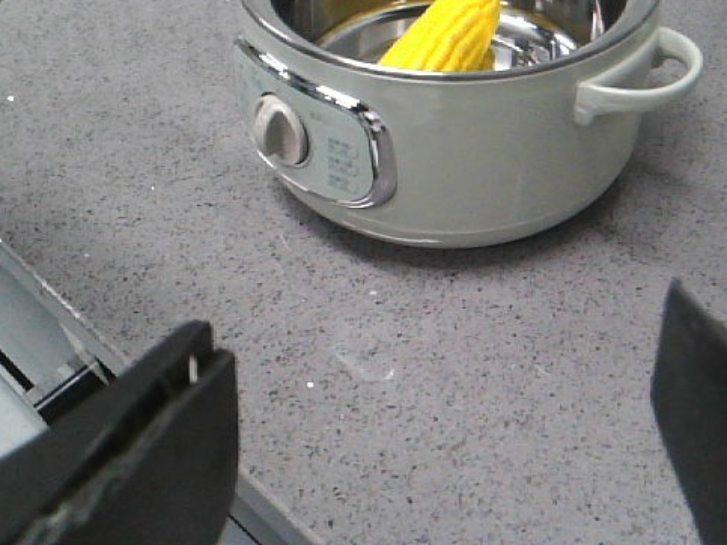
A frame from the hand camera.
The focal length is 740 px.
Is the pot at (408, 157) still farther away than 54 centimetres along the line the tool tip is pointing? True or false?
false
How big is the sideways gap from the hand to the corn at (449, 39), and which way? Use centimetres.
Estimate: 0.8 centimetres to the right.
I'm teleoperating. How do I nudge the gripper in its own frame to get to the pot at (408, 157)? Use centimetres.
Shift 1.3 centimetres to the left, 5.2 centimetres down and 24.2 centimetres forward.
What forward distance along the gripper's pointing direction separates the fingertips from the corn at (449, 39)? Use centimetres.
33.5 centimetres ahead.
